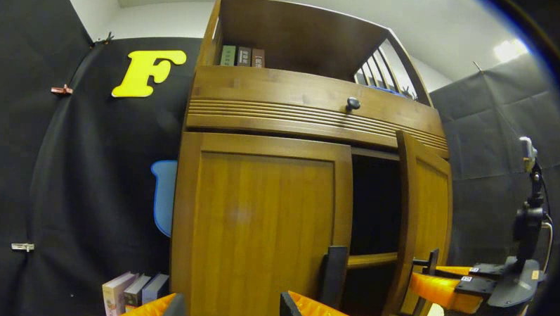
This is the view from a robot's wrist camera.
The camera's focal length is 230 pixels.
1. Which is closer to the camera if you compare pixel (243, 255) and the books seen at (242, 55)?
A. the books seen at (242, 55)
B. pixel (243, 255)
B
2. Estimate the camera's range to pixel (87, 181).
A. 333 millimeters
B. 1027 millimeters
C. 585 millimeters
C
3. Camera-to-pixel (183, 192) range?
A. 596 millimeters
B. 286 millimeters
B
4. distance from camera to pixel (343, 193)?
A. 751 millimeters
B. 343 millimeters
B
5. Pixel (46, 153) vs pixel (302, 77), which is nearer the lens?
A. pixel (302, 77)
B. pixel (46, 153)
A
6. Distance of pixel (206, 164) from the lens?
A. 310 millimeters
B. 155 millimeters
A
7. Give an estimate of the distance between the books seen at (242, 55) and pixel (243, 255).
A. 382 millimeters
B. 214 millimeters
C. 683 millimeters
C
